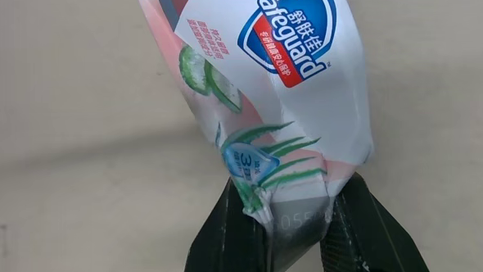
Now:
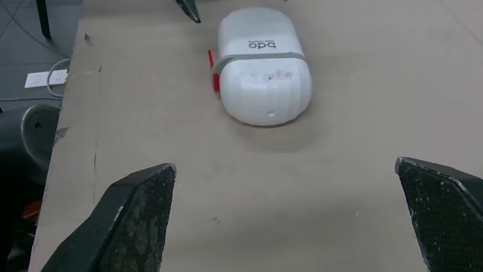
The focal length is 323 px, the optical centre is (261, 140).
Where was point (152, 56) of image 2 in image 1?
out of view
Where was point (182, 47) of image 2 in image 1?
out of view
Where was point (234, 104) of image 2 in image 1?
out of view
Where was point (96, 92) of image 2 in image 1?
out of view
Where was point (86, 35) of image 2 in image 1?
out of view
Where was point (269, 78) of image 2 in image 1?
out of view
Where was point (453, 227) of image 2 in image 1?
on the gripper
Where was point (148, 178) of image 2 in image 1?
on the gripper
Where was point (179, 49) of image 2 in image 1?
out of view
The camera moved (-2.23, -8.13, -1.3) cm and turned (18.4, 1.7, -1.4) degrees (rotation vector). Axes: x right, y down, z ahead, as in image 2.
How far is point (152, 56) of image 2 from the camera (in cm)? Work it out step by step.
In image 1: out of view, so can't triangulate
Depth ~ 27.8 cm
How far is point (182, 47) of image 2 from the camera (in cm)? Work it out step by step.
In image 1: out of view, so can't triangulate
Depth ~ 28.6 cm
